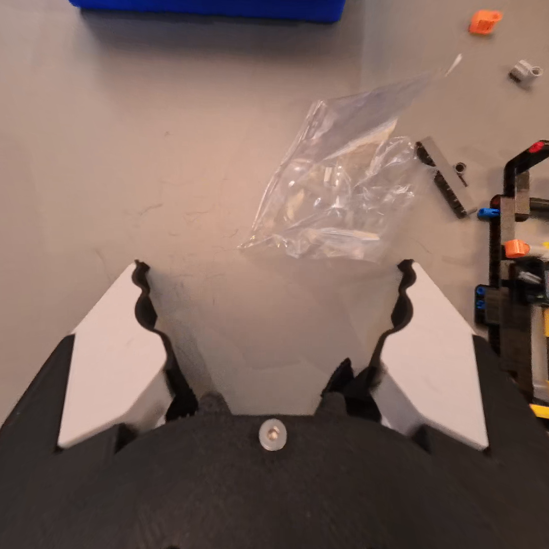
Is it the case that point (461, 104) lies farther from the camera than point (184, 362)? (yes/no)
Yes

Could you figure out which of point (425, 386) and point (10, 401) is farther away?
point (10, 401)

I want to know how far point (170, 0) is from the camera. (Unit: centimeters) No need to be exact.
15

